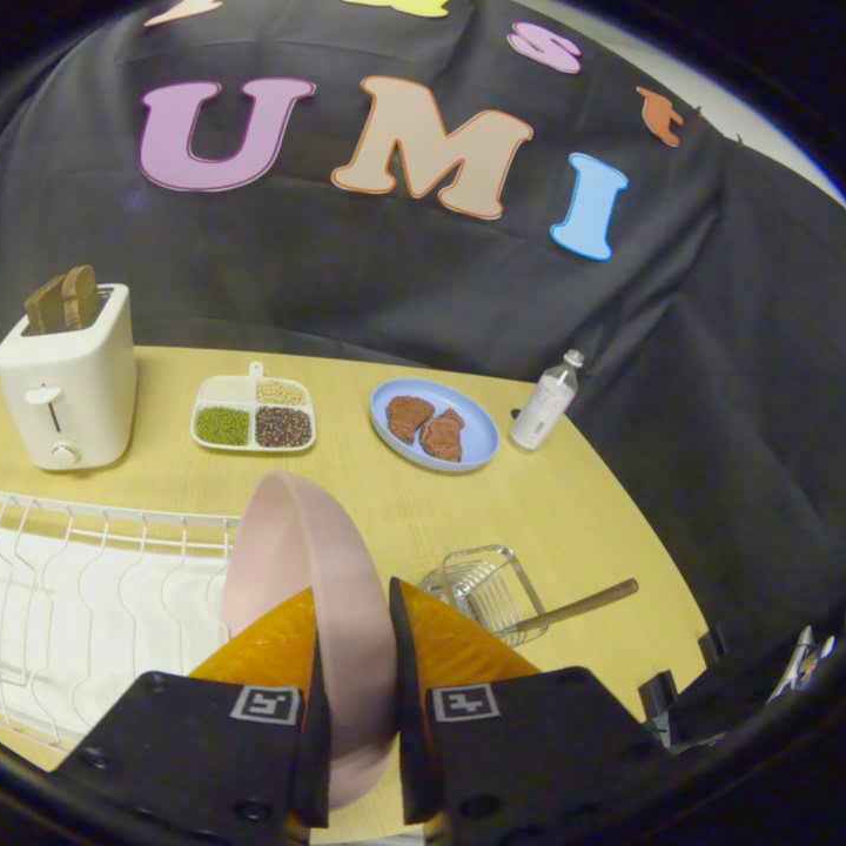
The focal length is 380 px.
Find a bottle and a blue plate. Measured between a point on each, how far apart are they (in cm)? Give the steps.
Bottle: at (554, 391), depth ≈ 55.0 cm
Blue plate: at (481, 436), depth ≈ 59.9 cm
Gap across the image ≈ 13.7 cm
Depth gap = 59.9 - 55.0 = 4.9 cm
Distance = √(gap across the image² + depth gap²) = √(13.7² + 4.9²) = 14.5 cm
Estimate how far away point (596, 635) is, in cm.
34.0
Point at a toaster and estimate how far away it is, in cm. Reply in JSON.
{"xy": [68, 374], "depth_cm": 26.6}
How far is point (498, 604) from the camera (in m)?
0.363
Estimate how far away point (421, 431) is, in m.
0.570
